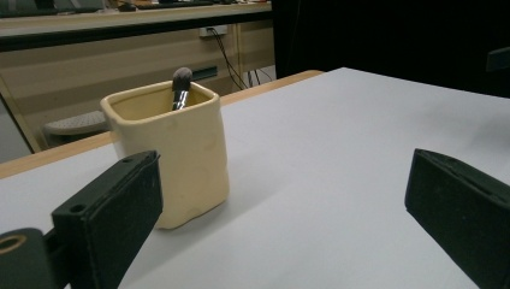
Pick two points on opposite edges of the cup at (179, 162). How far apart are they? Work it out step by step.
Real size ≈ 12.9 cm
Opposite edges: (154, 84), (197, 215)
Apparent size = √((197 − 154)² + (215 − 84)²) = 138 px
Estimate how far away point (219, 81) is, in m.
1.734
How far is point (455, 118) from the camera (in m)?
0.403
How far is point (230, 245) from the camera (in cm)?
21.9
